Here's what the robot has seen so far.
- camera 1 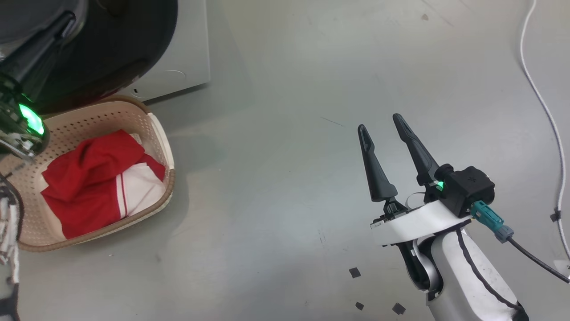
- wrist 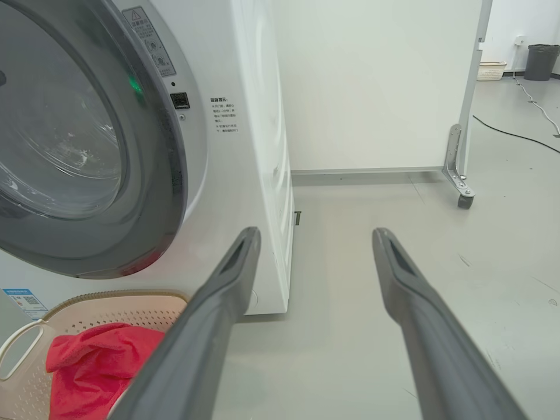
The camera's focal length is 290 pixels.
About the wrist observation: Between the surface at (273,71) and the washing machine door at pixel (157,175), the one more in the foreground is the washing machine door at pixel (157,175).
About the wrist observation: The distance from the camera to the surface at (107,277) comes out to 0.453 metres.
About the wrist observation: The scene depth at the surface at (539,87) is 1.881 metres.
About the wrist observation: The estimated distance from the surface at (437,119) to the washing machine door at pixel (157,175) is 0.834 metres.
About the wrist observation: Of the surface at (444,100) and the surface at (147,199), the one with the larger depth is the surface at (444,100).
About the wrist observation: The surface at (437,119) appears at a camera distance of 0.840 metres.
